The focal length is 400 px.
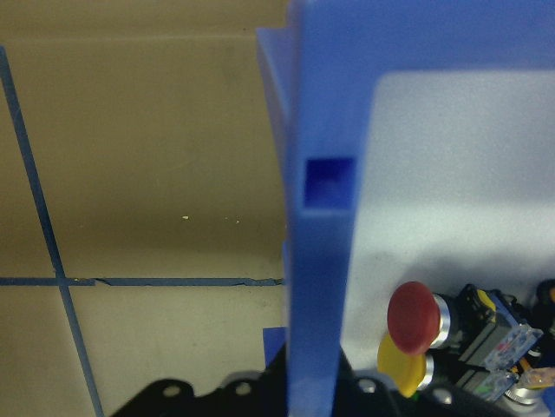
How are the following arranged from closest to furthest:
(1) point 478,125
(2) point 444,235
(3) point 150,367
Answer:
(1) point 478,125, (2) point 444,235, (3) point 150,367

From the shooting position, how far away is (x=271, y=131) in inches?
13.81

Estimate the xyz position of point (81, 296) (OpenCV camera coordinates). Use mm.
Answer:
(-211, 94, 424)

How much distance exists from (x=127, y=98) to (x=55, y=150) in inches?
3.35

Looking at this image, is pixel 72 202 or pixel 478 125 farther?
pixel 72 202

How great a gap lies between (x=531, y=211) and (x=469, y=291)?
0.05 meters

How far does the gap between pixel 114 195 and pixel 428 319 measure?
0.30 metres

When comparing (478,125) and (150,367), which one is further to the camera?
(150,367)

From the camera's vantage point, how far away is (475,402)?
104 mm

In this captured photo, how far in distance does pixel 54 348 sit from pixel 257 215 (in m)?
0.29

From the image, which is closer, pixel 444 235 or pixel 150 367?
pixel 444 235

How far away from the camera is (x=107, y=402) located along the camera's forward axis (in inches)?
19.17

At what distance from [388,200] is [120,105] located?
0.26 m

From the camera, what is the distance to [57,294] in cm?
42.3

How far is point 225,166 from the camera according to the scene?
362mm

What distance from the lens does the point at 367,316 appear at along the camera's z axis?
22.8 centimetres

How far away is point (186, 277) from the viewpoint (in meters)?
0.41

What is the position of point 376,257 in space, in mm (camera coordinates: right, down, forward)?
(50, 26, 209)

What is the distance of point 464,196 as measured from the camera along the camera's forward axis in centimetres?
19.5

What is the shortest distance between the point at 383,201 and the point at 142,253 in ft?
0.93

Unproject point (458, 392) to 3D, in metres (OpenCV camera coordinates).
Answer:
(0.047, 0.049, 0.107)

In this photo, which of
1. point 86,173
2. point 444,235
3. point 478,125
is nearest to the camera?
point 478,125

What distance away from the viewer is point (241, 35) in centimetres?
31.9
